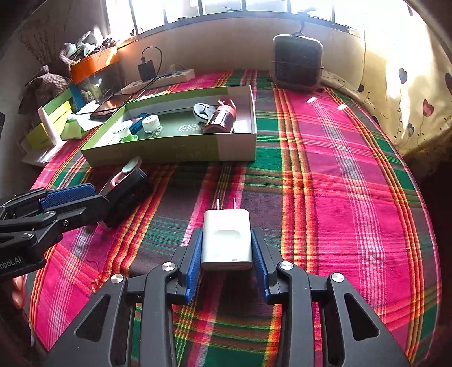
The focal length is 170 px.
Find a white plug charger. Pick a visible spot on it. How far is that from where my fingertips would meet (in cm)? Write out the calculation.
Where the fingertips would meet: pixel (226, 237), depth ≈ 12.9 cm
White plug charger: pixel (226, 232), depth ≈ 11.1 cm
Forward = object depth - fingertip depth = 11.1 - 12.9 = -1.8 cm
Right of the fingertips ≈ 0.0 cm
Down from the fingertips ≈ -0.8 cm
Distance = √(forward² + right² + down²) = √((-1.8)² + 0.0² + (-0.8)²) = 2.0 cm
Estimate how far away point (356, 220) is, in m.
0.124
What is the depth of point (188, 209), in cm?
15.1
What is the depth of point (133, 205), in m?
0.158
